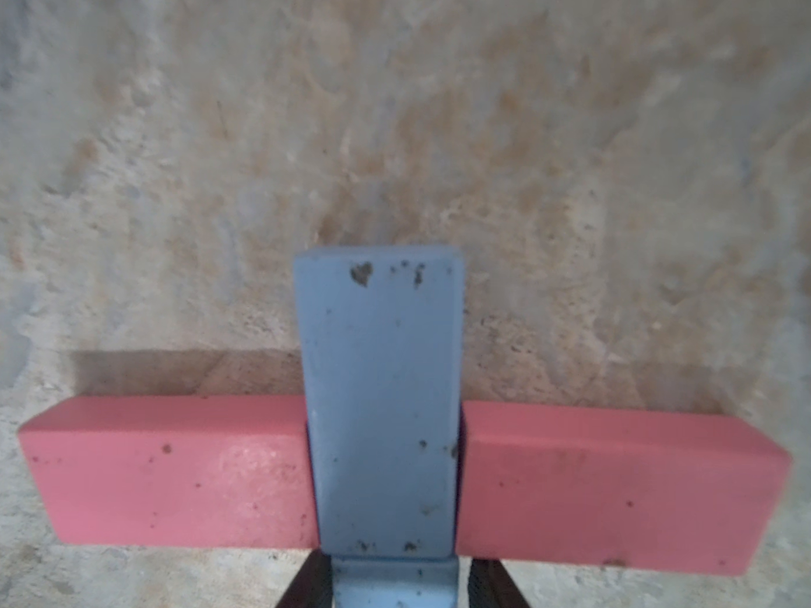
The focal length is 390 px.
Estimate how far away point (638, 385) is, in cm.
8.5
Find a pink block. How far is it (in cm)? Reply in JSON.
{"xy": [634, 488], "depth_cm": 7.7}
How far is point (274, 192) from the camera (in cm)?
7.6
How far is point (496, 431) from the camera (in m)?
0.076
